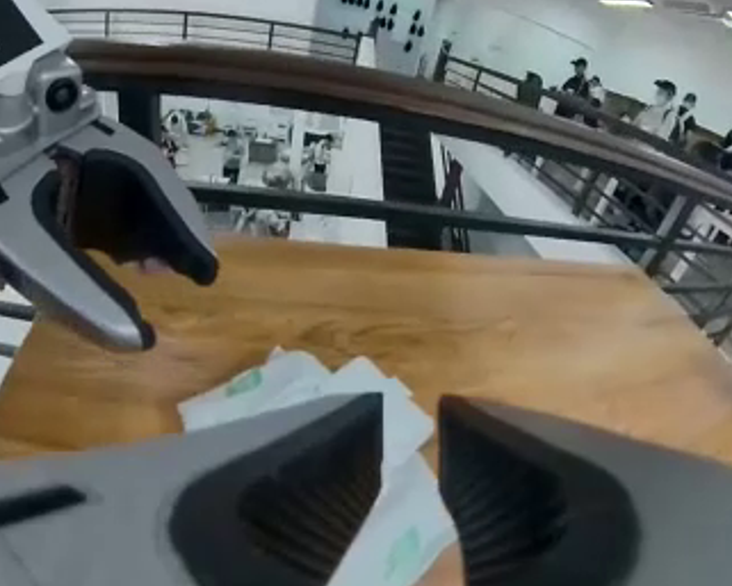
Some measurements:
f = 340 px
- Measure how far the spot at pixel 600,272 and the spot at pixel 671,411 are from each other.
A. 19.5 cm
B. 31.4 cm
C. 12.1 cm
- B. 31.4 cm
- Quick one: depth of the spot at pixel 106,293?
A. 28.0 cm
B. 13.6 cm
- B. 13.6 cm
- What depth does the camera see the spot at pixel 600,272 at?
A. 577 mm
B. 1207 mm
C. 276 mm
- A. 577 mm
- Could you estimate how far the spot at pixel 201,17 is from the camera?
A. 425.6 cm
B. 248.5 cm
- A. 425.6 cm
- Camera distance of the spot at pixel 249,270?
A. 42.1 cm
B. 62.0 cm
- A. 42.1 cm
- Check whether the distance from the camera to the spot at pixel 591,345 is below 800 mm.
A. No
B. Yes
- B. Yes
